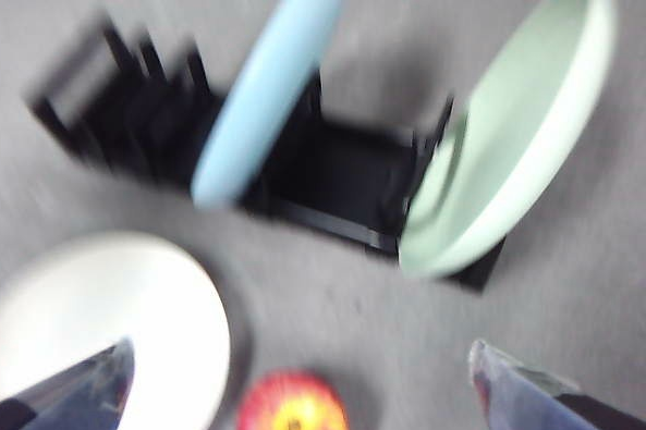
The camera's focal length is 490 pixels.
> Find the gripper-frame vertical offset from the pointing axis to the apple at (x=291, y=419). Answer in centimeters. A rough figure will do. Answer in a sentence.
The TCP, moving up or down in the gripper's frame to center on the apple at (x=291, y=419), needs to go 12 centimeters down.
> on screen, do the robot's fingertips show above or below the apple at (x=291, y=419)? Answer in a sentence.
The robot's fingertips appear above the apple at (x=291, y=419) in the picture.
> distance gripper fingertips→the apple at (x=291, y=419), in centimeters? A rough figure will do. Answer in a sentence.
The apple at (x=291, y=419) is located 17 centimeters from the end effector's fingertips.
